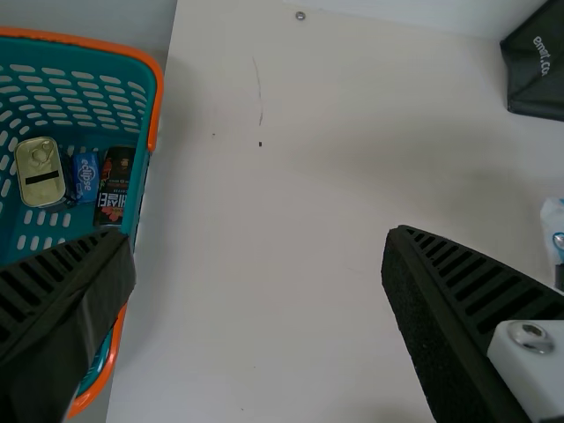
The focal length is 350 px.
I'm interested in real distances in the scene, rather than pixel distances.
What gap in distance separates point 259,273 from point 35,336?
1.071 ft

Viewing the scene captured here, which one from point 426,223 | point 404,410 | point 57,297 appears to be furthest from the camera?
point 426,223

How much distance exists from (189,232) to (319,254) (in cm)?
15.2

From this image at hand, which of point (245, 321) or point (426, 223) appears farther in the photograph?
point (426, 223)

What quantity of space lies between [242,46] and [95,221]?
1.006 feet

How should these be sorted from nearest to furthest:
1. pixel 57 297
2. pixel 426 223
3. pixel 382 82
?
pixel 57 297 → pixel 426 223 → pixel 382 82

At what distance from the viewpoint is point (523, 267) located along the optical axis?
1.441 feet

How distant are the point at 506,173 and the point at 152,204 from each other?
1.536ft

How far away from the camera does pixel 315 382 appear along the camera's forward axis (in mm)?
368

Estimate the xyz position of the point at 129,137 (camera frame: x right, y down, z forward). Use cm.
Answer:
(-23.9, -10.7, 53.5)

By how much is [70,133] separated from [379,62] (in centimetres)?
47.9

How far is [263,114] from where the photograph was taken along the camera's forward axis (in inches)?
17.42

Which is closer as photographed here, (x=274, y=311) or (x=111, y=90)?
(x=274, y=311)

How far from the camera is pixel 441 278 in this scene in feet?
0.283

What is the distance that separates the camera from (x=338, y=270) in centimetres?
40.4

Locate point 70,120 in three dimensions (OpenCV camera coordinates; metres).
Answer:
(-0.314, -0.128, 0.507)

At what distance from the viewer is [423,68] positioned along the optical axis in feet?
1.635

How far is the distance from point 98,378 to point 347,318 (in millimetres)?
252

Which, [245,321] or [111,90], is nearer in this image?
[245,321]

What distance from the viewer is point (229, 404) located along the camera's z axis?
0.350 metres

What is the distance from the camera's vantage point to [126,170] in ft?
1.535

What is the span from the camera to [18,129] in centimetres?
48.6

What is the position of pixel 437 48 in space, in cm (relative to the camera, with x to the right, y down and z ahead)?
(23.3, -23.6, 51.1)
